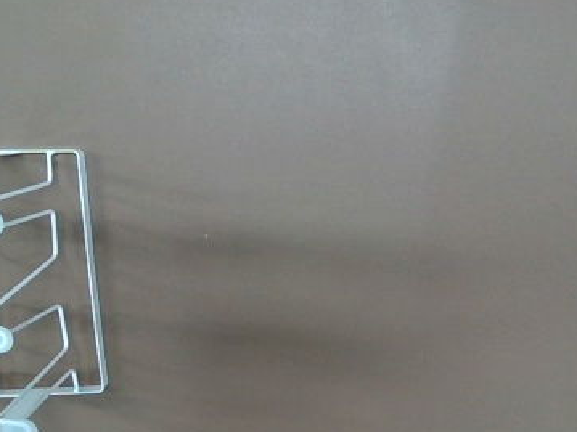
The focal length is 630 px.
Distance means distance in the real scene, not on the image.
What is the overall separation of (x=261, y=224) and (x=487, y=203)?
20.4 centimetres

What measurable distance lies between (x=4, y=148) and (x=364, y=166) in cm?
31.7

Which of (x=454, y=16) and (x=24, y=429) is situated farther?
(x=454, y=16)

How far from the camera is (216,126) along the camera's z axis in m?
0.550

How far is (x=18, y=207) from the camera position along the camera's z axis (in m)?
0.567

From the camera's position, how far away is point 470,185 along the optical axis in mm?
553

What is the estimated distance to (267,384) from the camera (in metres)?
0.588

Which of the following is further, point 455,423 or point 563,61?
point 455,423

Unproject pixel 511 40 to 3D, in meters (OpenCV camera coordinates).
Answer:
(0.191, -0.149, 0.532)

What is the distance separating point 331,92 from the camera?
54.3cm

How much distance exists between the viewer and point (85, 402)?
59.6 centimetres

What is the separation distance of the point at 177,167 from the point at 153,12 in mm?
131

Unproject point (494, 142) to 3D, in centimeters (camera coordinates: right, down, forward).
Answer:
(18.1, -6.5, 54.6)

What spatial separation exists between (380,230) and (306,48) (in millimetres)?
171

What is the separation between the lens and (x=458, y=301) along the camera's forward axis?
571mm

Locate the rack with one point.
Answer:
[16,288]

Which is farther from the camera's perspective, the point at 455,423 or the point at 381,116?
the point at 455,423

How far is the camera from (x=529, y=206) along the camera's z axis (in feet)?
1.820
